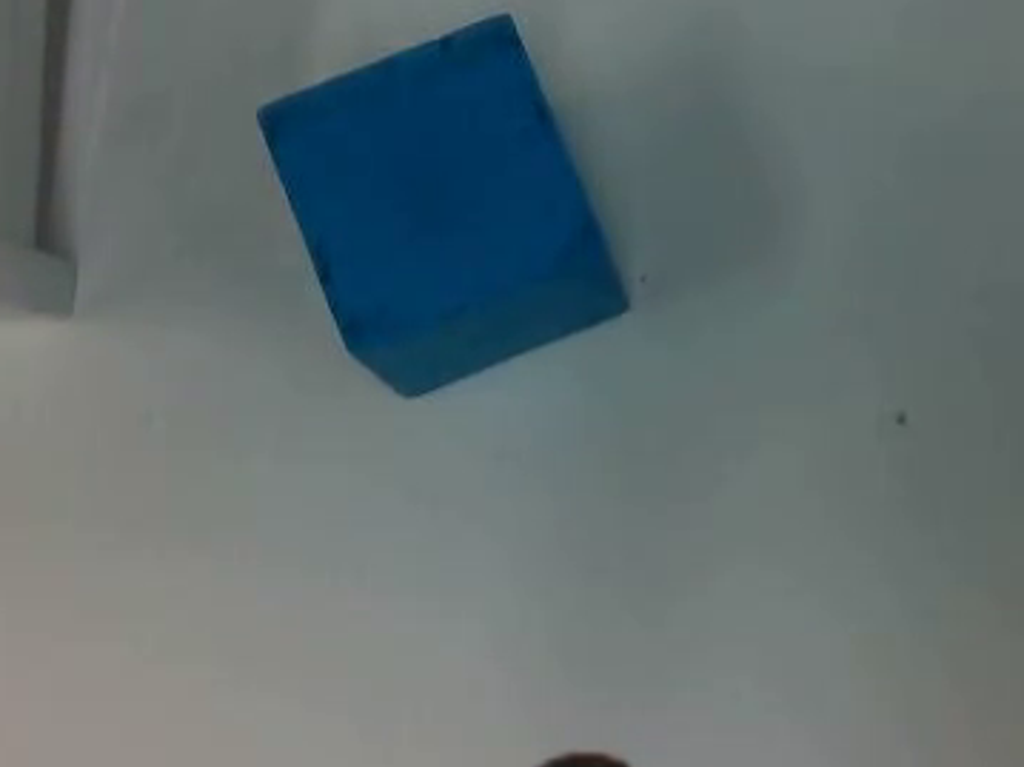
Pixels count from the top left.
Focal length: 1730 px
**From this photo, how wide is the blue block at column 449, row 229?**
About 48 millimetres across.

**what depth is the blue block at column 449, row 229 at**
307 millimetres.

